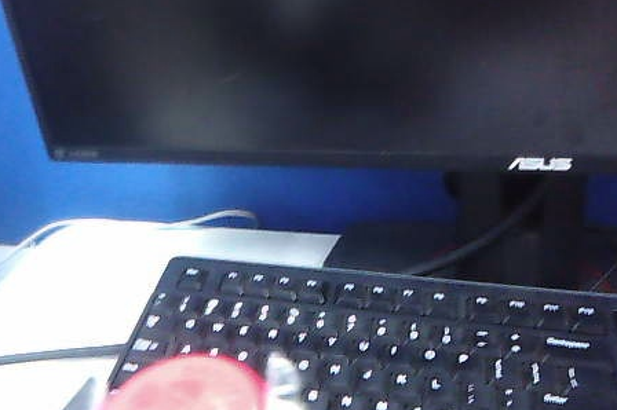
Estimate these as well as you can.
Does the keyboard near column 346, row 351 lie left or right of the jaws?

right

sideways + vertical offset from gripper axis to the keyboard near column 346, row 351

right 6.8 cm / down 23.0 cm

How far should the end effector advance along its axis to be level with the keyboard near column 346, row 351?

19.7 cm

